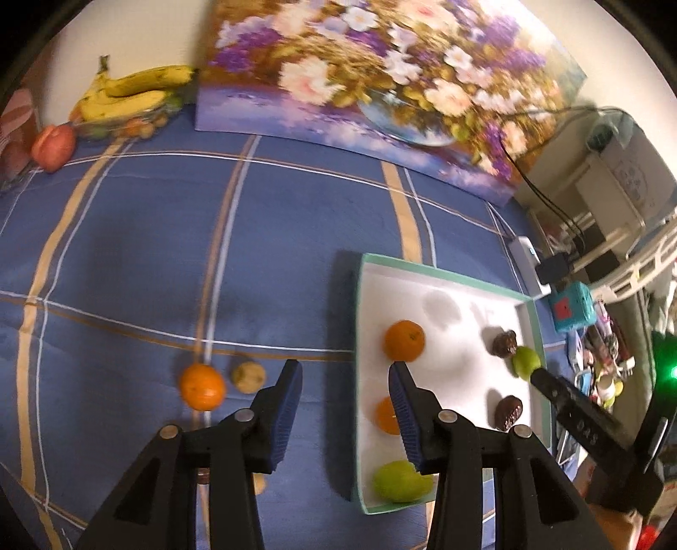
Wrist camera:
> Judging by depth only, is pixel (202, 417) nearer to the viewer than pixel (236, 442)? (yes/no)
No
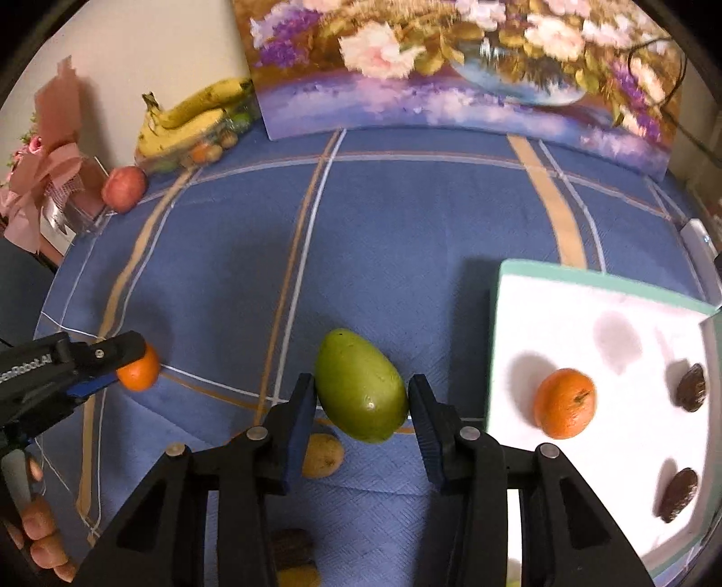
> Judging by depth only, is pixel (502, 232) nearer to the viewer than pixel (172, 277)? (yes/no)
Yes
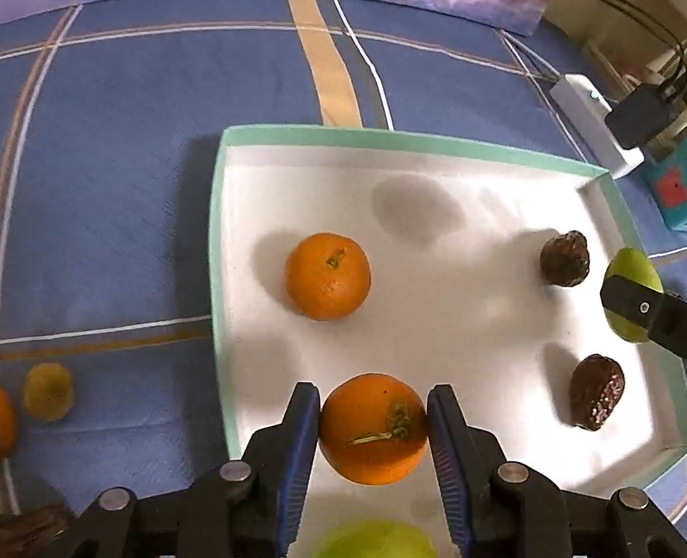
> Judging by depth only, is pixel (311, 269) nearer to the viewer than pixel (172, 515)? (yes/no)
No
